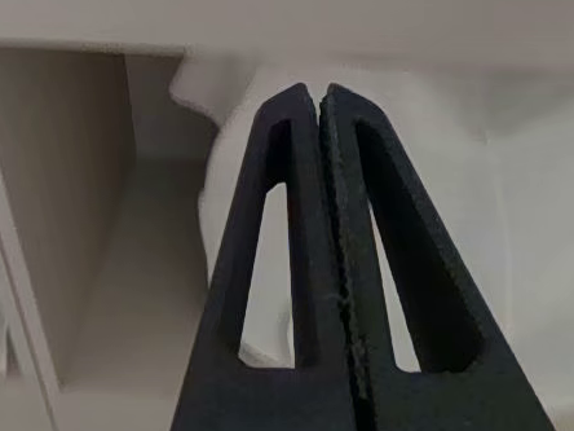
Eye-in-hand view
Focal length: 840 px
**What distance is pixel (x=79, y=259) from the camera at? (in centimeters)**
81.2

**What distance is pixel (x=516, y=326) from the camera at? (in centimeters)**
73.7

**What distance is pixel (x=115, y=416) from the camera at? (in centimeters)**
81.1

